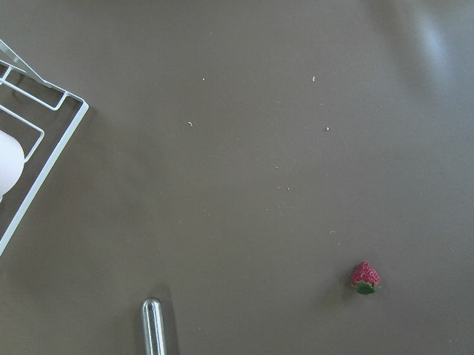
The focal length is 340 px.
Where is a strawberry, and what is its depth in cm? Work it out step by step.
Pixel: (366, 279)
Endpoints: (355, 289), (375, 271)
Span in the image = √((375 - 355)² + (289 - 271)²) = 27 px
Real span ≈ 3.1 cm
Distance = focal length × real span / span in the image = 340 × 3.1 / 27 = 39.0 cm
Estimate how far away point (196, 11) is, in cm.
46.5
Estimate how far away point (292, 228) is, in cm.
42.2
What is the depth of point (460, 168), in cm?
45.3
